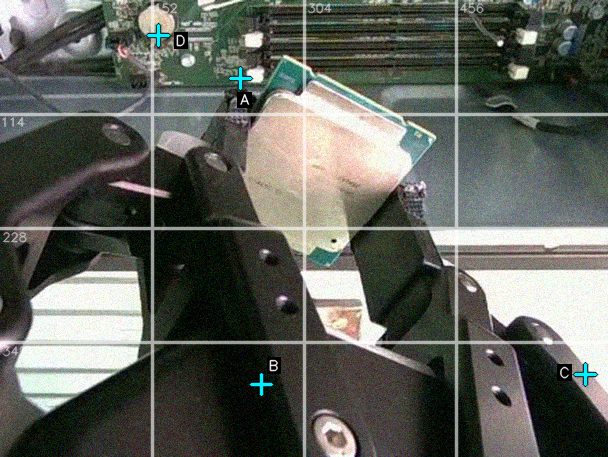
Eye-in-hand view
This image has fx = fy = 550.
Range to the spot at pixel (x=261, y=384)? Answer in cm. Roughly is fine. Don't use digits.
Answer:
seven centimetres
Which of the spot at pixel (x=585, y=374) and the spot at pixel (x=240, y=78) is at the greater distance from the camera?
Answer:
the spot at pixel (x=240, y=78)
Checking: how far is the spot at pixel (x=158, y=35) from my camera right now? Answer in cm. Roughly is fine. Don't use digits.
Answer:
thirty centimetres
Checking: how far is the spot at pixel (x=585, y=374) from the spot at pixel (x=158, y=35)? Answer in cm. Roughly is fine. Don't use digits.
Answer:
twenty-seven centimetres
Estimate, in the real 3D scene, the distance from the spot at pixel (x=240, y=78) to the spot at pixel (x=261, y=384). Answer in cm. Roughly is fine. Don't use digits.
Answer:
twenty-seven centimetres
